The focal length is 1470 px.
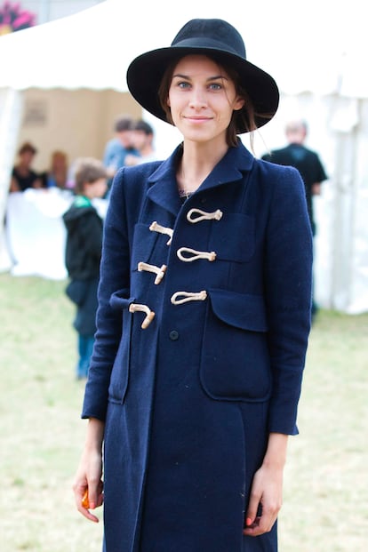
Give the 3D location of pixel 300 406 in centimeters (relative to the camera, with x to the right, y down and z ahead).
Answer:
(77, 87, 975)

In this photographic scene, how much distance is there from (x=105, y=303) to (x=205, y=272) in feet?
1.17

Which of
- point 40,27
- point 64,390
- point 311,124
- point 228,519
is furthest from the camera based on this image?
point 311,124

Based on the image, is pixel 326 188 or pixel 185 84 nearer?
pixel 185 84

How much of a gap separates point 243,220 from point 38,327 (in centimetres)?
1053

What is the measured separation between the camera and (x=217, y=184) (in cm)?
331

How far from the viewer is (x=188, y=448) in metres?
3.22

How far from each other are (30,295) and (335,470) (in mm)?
8872

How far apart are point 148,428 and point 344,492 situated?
4067 millimetres

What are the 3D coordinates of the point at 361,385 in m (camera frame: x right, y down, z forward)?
(1.29, 0.80, 10.69)

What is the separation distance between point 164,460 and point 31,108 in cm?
2325

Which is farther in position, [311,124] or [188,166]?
[311,124]

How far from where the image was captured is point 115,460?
3.39m

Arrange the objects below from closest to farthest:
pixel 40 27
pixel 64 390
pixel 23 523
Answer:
1. pixel 40 27
2. pixel 23 523
3. pixel 64 390

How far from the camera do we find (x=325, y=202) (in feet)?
49.7

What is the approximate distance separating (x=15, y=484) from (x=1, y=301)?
27.7 ft

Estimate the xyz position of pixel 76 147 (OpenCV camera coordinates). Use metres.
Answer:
(-1.96, -2.36, 26.91)

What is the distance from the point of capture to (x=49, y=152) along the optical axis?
26.6 metres

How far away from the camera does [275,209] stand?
3.27 meters

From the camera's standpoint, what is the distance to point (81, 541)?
6.13 meters

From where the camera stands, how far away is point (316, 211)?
15219 millimetres

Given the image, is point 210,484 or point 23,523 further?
point 23,523

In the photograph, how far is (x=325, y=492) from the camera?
23.5ft
